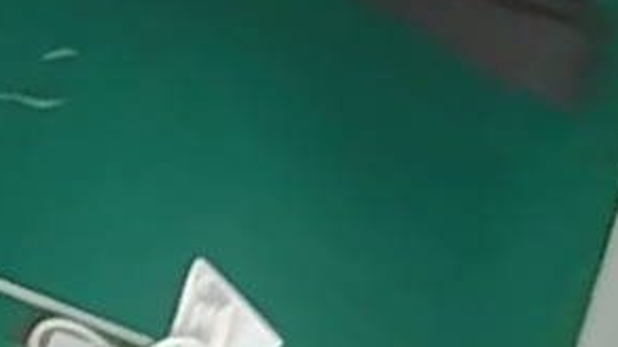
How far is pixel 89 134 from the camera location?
1.643 feet

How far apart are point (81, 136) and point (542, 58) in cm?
21.2

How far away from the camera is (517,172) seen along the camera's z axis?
0.49 metres

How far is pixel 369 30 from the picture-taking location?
48.8 cm

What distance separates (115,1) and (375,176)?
0.386 feet

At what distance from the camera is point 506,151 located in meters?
0.49

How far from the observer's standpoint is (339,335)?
490mm

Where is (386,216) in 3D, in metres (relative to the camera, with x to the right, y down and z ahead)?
(0.028, 0.016, 0.495)

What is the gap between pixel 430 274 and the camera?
0.49 m

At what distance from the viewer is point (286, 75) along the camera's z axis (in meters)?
0.49

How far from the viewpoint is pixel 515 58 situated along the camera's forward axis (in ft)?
1.15

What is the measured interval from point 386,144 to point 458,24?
0.15 meters

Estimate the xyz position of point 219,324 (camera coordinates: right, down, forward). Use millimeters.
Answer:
(-33, 55, 485)

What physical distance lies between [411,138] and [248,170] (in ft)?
0.20

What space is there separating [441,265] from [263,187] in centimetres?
7.1

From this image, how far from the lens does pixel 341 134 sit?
0.49 meters

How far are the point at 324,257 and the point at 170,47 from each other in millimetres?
97

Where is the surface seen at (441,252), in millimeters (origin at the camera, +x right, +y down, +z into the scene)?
(48, 29, 495)
